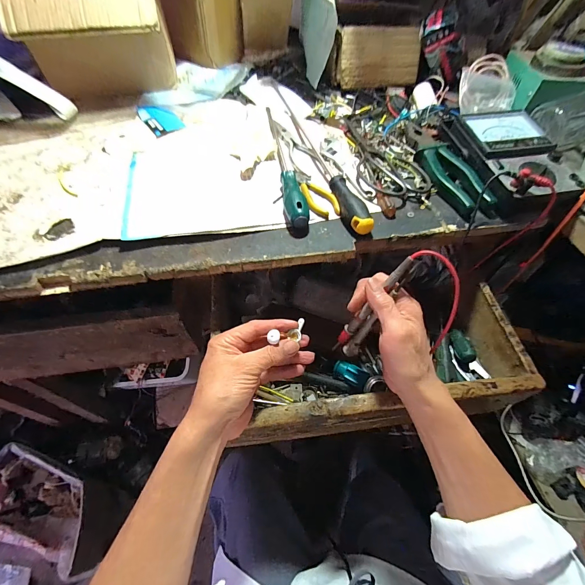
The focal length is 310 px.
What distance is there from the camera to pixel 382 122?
520 mm

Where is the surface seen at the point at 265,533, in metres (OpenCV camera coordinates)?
(-0.042, 0.369, 0.475)

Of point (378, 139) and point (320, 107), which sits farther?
point (320, 107)

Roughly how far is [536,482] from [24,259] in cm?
87.2

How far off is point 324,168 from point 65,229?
354 mm

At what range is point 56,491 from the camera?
79.1 cm

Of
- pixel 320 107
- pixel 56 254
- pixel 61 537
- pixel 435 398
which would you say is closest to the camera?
pixel 435 398

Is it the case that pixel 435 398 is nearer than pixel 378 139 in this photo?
Yes

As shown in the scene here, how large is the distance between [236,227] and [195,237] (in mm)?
51

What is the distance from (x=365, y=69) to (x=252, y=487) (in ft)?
2.40

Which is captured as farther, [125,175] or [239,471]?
[239,471]

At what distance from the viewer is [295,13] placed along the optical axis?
0.61m

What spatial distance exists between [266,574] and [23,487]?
0.72 m

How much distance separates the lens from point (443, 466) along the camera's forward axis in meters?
0.30

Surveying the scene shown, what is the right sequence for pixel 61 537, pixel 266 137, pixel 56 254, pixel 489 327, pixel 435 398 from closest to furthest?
1. pixel 435 398
2. pixel 56 254
3. pixel 489 327
4. pixel 266 137
5. pixel 61 537

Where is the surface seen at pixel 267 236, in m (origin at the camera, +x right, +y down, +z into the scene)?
(-0.031, -0.070, 0.386)

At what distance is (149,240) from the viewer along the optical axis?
0.38 meters

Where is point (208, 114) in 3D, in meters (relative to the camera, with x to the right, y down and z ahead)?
(-0.144, -0.304, 0.531)

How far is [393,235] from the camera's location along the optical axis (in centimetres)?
39.1

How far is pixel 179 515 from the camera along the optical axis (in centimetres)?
27.0

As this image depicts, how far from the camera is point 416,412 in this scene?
0.31m

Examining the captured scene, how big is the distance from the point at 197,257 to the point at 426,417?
30.0cm

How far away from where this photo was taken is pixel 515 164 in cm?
40.6
